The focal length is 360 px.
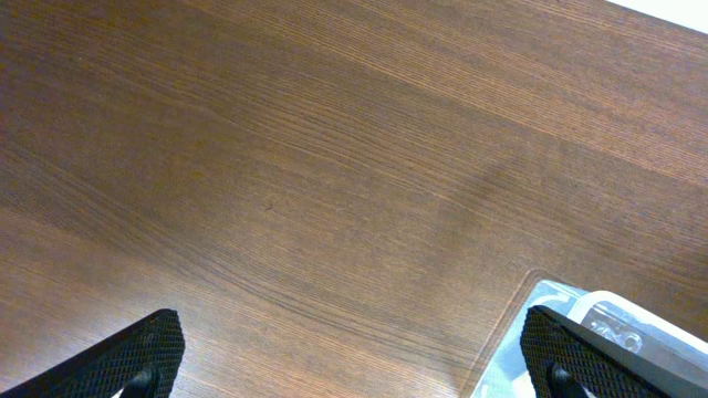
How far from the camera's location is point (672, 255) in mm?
365

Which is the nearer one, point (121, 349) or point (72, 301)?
point (121, 349)

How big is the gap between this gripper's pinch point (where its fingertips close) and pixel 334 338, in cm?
30.6

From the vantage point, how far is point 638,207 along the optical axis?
366 millimetres

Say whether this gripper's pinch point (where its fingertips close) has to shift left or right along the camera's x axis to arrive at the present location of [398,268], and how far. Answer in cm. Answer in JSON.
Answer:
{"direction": "right", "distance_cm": 4.6}

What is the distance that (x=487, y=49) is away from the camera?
14.73 inches

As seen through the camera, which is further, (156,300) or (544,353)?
(156,300)

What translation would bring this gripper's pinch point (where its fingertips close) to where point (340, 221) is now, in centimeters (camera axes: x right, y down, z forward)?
(-1.6, -1.1, 28.4)

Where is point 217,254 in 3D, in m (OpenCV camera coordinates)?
(-0.149, 0.059, 0.385)

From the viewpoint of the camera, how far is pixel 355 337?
378mm

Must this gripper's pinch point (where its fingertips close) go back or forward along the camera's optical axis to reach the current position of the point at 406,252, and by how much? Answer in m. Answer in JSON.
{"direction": "forward", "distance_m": 0.281}

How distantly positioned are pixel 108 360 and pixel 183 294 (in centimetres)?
35.5

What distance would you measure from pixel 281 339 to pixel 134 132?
277 millimetres

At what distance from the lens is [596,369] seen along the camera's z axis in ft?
0.222

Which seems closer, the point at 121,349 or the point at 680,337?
the point at 121,349

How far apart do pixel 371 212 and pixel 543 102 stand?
213 millimetres

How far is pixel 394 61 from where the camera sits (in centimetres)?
37.8

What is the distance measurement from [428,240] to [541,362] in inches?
11.43

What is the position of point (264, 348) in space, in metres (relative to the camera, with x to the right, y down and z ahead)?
(-0.097, 0.159, 0.382)

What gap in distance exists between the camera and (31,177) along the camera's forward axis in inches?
15.52

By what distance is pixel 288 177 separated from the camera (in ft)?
1.253

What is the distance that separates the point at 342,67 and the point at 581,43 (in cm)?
25.0

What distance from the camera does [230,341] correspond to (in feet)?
1.259

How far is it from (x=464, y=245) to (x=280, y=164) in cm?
21.1

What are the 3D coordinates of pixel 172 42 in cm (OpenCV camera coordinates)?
(-20.1, -17.2, 38.9)
